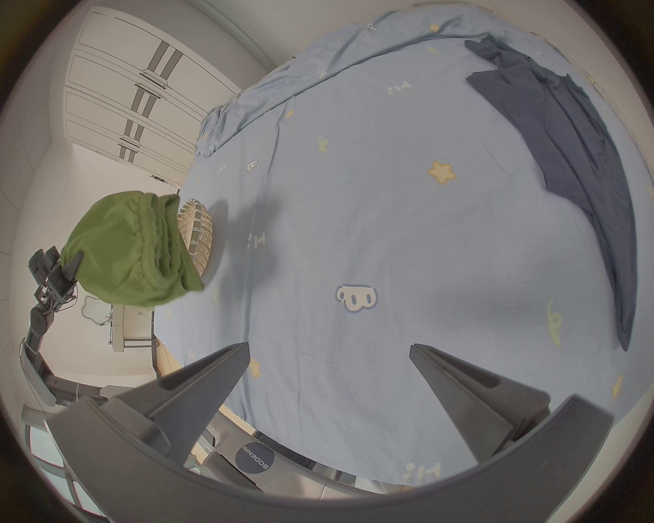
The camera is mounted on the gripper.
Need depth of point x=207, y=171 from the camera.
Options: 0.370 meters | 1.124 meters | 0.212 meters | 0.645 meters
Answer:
0.645 meters
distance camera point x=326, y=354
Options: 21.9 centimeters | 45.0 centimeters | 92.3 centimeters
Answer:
21.9 centimeters
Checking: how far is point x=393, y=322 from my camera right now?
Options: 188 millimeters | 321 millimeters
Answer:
188 millimeters
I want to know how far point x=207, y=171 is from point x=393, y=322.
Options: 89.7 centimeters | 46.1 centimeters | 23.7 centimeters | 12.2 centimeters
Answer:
89.7 centimeters
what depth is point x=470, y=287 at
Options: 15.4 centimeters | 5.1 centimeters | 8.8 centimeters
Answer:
15.4 centimeters
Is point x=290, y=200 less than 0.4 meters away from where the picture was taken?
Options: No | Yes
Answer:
Yes
